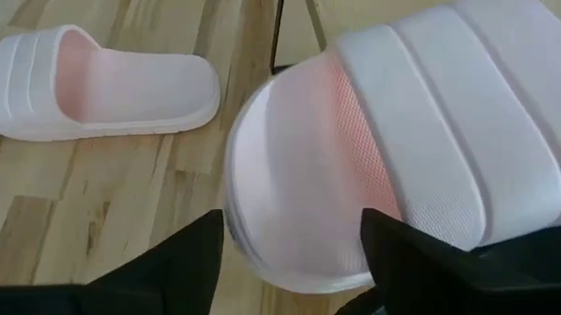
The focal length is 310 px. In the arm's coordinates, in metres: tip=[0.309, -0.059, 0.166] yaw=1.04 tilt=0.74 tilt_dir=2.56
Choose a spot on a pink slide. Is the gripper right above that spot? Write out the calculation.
Pink slide: at (53, 88)
Where the gripper would land: (289, 233)
Error right in the image ≈ -0.184 m
Error up in the image ≈ 0.131 m
Image right, in the arm's axes = (cos(yaw), sin(yaw)) = (cos(1.04), sin(1.04)) = (0.506, 0.862)
Image up, in the arm's axes = (-sin(yaw), cos(yaw)) = (-0.862, 0.506)
Move = error right × image right + error up × image up = -0.184 × (0.506, 0.862) + 0.131 × (-0.862, 0.506) = (-0.206, -0.092) m
New position = tip + move = (0.309, -0.059) + (-0.206, -0.092) = (0.103, -0.151) m
Length of the move = √((-0.206)² + (-0.092)²) = 0.226 m
Lined up (within 0.02 m)? 0.226 ≥ 0.02, so no
